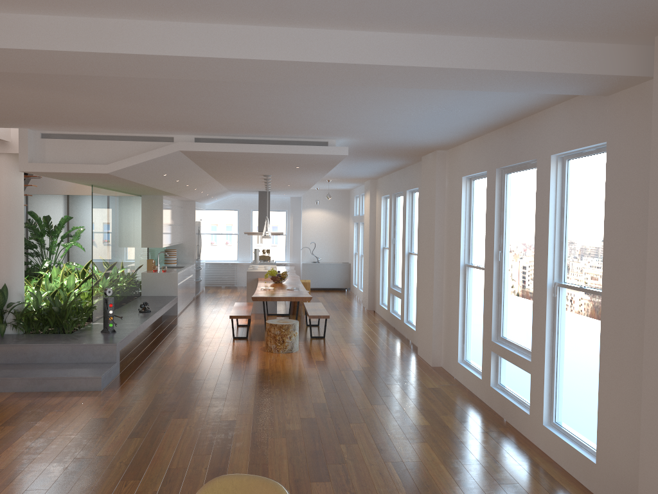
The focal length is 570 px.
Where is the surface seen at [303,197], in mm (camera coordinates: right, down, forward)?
(-692, -1358, 15542)

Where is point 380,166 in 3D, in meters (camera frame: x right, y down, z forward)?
(0.82, -1.29, 9.16)

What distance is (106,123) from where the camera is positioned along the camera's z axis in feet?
17.9

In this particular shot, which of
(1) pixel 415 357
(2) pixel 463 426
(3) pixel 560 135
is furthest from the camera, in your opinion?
(1) pixel 415 357

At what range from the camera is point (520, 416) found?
4.92 meters

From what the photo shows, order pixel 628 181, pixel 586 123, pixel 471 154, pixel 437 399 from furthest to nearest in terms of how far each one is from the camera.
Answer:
pixel 471 154, pixel 437 399, pixel 586 123, pixel 628 181

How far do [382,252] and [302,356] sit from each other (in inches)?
160

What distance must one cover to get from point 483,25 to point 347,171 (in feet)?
23.3

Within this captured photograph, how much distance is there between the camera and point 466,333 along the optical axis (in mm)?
6514

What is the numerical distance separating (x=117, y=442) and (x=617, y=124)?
14.2 ft

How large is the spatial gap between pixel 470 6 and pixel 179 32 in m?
1.46

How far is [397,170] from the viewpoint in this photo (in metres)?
9.66

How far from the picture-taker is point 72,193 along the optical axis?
11.1 meters

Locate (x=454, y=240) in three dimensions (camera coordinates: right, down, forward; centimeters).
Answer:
(148, -8, 673)

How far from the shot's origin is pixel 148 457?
169 inches

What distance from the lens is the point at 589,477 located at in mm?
3858

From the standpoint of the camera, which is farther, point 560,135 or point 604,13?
point 560,135

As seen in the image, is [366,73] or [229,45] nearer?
[229,45]

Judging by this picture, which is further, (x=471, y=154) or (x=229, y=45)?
(x=471, y=154)

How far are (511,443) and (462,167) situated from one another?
122 inches

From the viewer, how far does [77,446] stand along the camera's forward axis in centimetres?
448

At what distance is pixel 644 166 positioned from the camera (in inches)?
131

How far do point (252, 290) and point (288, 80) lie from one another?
26.5 ft
